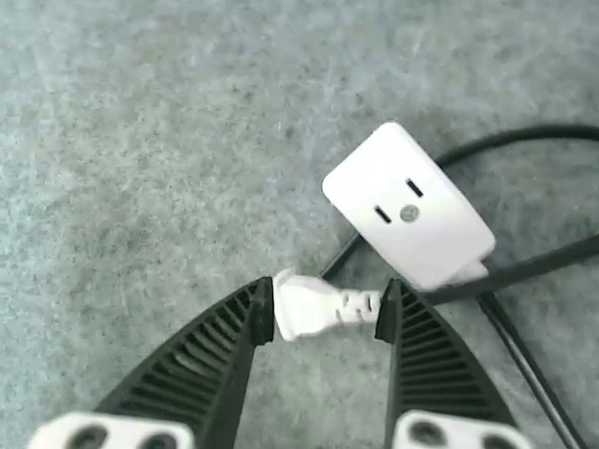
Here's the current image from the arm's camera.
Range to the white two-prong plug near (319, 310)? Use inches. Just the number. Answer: 5.5
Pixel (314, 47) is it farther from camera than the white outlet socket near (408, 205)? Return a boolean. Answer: True
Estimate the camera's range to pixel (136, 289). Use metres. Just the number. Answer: 0.187
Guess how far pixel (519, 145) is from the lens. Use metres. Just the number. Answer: 0.137
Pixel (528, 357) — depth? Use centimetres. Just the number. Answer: 13.3
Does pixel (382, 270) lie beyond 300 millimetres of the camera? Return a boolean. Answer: False
